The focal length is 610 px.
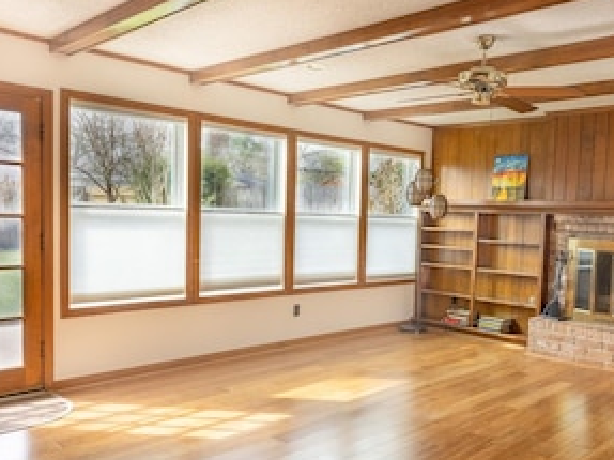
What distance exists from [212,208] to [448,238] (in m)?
3.27

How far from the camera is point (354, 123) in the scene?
707 cm

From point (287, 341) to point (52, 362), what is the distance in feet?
7.43

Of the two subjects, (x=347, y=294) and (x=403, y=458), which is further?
(x=347, y=294)

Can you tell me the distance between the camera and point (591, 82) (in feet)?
16.4

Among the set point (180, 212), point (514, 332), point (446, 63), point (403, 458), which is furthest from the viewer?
point (514, 332)

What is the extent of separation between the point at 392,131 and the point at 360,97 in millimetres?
1433

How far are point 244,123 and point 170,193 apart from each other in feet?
3.32

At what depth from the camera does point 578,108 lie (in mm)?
6073

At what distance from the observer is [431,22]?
3540 millimetres

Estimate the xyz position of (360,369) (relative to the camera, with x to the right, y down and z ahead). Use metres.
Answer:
(0.52, 1.29, 5.59)

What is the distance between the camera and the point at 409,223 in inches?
311

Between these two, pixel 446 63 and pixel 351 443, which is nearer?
pixel 351 443

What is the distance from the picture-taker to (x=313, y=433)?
3943mm

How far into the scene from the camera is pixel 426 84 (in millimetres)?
5164

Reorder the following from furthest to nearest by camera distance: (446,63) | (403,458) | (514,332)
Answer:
(514,332), (446,63), (403,458)

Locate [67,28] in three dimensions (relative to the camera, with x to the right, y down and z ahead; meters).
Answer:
(-1.59, -1.37, 4.60)

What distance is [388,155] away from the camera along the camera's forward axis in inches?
295

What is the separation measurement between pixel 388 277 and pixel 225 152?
2.74m

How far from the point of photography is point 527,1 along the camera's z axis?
303 centimetres

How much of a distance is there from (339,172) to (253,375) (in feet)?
8.83

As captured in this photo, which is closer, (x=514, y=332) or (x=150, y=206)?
(x=150, y=206)

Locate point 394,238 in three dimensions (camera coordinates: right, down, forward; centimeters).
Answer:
(115, 11, 771)
